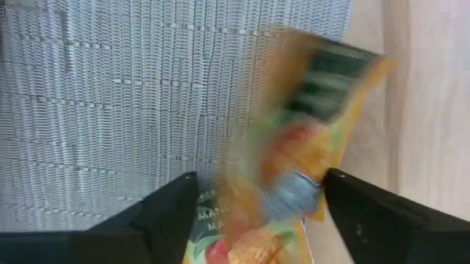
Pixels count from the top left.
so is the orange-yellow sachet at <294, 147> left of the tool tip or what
no
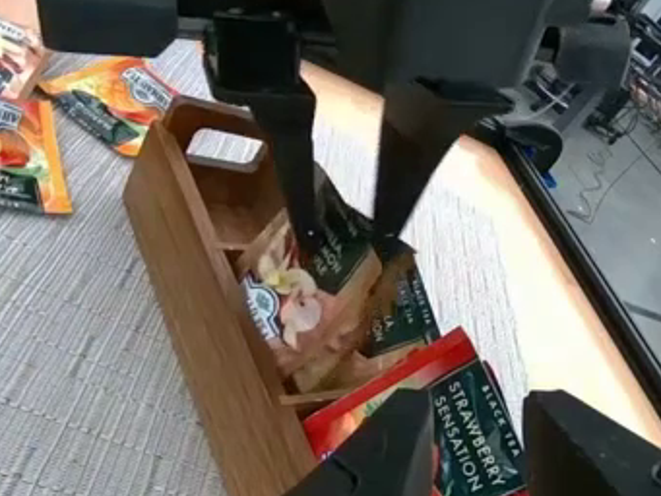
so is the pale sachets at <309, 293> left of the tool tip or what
yes
